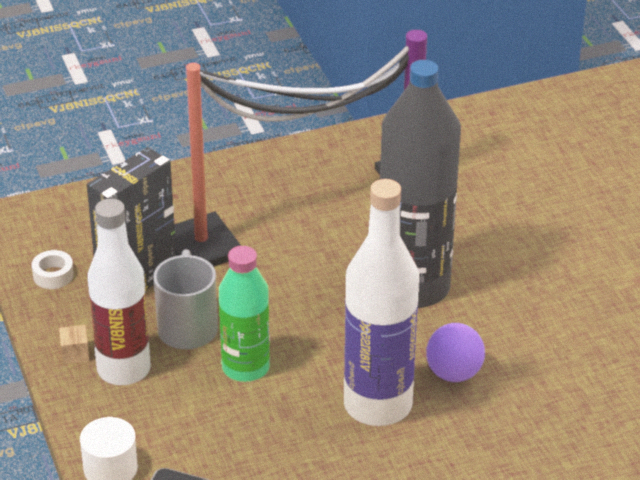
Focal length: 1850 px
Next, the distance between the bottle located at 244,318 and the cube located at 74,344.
0.21 metres.
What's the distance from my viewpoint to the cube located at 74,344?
2.07 metres.
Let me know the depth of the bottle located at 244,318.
2.01 metres.
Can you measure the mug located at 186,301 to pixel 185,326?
0.04 metres.
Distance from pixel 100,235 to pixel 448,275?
0.44 metres.
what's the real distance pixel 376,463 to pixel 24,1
2.09 metres.
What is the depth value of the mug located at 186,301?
2.06 metres.
